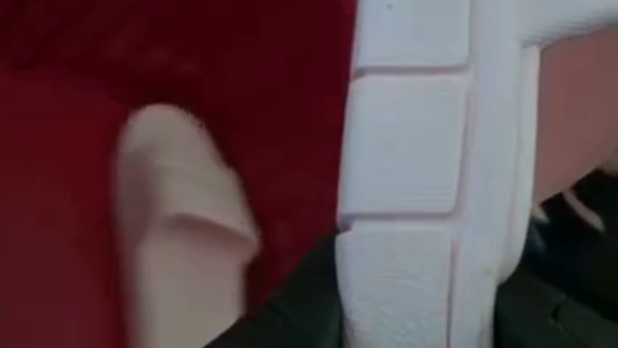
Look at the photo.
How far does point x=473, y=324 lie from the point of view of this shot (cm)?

Roughly 7.2 cm from the viewpoint.

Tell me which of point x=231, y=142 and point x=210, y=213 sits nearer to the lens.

Point x=210, y=213 is closer to the camera.

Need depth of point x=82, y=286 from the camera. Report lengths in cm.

Depth: 37.3 cm.

